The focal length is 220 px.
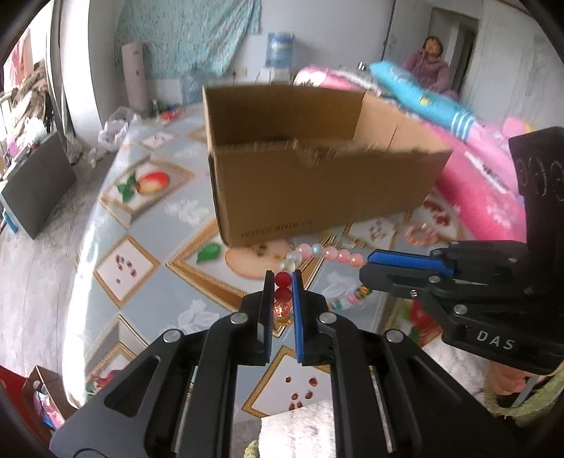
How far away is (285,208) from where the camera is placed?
0.19 m

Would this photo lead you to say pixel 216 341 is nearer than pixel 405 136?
Yes

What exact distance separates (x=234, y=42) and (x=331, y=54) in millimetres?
1034

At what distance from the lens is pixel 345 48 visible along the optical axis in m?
1.71

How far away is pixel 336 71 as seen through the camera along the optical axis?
0.78 meters

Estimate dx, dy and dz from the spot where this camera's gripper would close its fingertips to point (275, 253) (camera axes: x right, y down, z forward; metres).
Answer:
(-0.008, -0.005, 0.089)

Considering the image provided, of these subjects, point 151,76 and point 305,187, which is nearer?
point 305,187

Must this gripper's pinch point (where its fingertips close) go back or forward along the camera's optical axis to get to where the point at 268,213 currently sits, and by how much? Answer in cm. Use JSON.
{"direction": "forward", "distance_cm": 5.9}

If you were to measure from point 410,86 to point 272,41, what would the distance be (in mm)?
1465

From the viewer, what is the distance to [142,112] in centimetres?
143.1

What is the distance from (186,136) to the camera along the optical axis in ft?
1.21

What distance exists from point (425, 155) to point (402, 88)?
72.7cm

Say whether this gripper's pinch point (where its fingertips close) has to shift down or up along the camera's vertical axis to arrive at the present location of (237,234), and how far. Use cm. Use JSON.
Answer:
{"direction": "up", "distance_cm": 2.6}

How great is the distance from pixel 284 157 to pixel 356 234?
14.4cm

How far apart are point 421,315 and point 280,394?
161 mm

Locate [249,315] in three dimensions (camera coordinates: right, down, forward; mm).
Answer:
(-14, 38, 83)

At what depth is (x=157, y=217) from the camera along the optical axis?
23.1cm

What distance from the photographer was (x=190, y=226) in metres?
0.23

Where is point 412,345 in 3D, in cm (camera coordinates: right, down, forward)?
(4.5, 4.2, 5.7)

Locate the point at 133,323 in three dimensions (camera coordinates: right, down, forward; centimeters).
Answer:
(-13.8, 9.1, 14.8)

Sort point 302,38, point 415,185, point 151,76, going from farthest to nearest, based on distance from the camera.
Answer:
point 302,38, point 151,76, point 415,185

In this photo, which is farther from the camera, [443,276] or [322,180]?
[322,180]

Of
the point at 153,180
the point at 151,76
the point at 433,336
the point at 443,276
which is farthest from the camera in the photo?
the point at 151,76

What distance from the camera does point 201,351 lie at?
0.07 meters

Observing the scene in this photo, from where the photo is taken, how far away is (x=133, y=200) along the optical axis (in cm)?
24.4

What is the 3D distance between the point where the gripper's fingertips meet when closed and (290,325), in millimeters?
67

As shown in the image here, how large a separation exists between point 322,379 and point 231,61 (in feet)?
7.40
